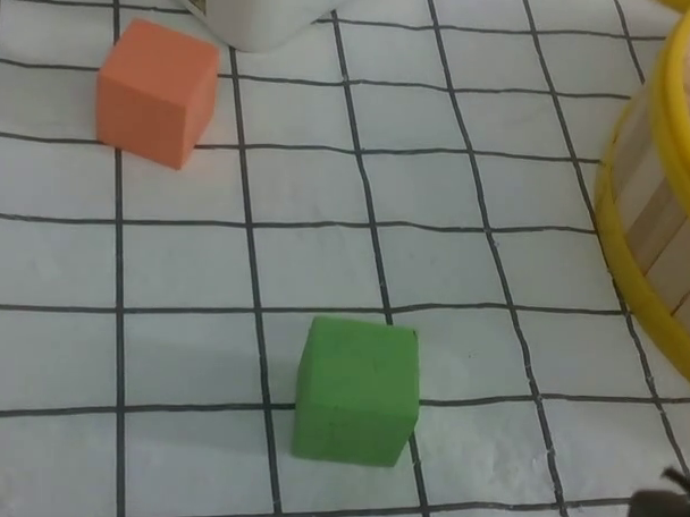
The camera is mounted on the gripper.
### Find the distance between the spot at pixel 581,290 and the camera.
39.7 centimetres

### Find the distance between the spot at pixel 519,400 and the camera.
36.1 centimetres

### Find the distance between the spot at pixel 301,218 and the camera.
39.3 centimetres

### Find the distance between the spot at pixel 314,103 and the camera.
43.3 centimetres

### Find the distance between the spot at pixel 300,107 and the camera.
43.0 centimetres

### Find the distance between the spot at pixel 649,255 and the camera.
38.3 centimetres

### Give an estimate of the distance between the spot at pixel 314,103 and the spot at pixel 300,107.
0.7 centimetres

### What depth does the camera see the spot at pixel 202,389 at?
34.0 centimetres

